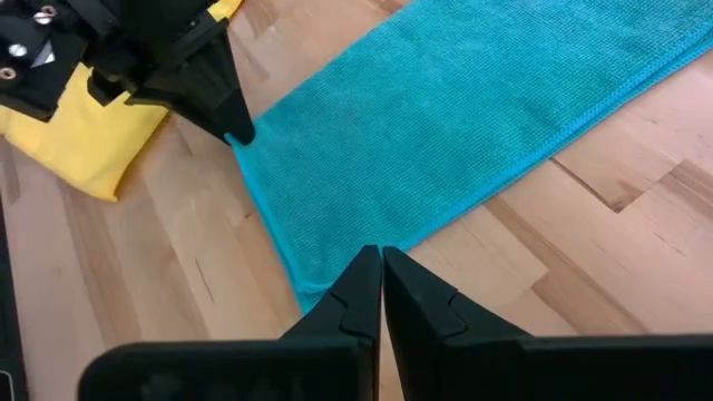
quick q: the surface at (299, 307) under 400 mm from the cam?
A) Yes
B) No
A) Yes

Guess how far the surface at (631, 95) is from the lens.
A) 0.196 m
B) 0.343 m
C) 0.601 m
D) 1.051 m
A) 0.196 m

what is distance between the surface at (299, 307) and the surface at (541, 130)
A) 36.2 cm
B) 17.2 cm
B) 17.2 cm

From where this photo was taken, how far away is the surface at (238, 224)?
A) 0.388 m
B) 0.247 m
B) 0.247 m

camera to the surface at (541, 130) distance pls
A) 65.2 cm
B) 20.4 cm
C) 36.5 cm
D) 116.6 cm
B) 20.4 cm

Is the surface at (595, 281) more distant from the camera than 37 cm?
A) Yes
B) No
B) No

